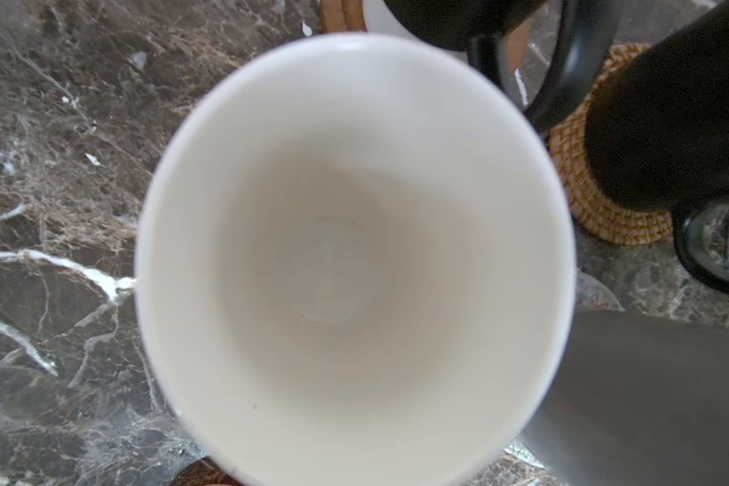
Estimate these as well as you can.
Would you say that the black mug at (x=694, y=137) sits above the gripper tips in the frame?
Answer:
Yes
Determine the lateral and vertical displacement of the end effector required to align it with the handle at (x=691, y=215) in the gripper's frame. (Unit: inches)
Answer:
Right 7.0in, then up 1.6in
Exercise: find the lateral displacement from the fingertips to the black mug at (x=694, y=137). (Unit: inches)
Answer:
Right 5.7in
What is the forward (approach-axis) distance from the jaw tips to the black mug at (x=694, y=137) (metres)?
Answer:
0.076m
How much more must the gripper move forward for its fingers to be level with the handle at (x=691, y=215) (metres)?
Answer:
0.092m
